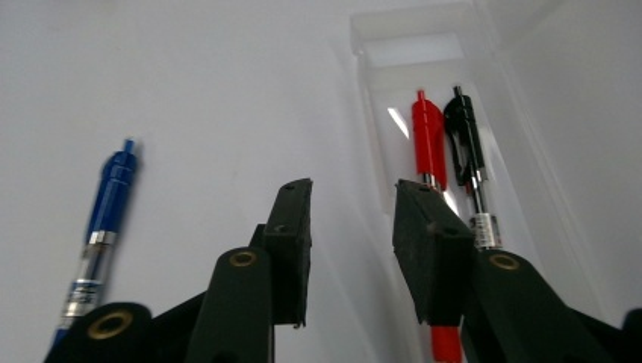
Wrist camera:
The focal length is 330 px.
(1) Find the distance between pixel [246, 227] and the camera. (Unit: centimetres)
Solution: 16.4
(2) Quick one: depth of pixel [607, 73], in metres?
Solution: 0.189
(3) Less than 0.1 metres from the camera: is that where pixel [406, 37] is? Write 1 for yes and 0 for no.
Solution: 0
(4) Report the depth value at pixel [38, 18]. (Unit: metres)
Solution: 0.232
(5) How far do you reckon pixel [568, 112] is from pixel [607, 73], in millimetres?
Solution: 39
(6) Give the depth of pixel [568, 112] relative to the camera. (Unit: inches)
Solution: 7.1
